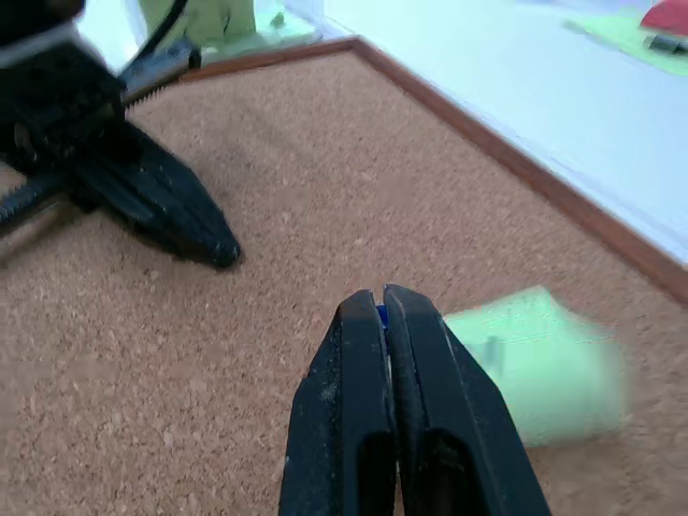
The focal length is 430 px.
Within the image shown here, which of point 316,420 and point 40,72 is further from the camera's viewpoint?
point 40,72

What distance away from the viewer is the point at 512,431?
6.0cm

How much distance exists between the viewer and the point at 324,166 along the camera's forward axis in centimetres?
22.0

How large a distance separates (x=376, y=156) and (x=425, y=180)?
0.031 metres

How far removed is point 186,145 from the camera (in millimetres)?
230

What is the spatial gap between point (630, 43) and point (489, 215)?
0.306m

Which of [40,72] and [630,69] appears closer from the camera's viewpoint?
[40,72]

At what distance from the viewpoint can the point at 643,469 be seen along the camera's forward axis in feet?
0.406

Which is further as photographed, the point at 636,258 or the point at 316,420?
the point at 636,258

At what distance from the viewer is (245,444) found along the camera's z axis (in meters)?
0.125

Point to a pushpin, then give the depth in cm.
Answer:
[380,314], 8.7 cm

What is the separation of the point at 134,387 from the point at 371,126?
0.603ft

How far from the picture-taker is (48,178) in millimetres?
167

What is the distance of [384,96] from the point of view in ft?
0.895

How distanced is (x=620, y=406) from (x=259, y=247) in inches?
5.60

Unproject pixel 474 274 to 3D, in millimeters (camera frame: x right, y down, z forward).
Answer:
(55, 6, 173)

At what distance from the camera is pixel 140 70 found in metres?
0.183

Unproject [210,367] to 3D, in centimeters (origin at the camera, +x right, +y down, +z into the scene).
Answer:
(-4.3, 3.6, 14.2)
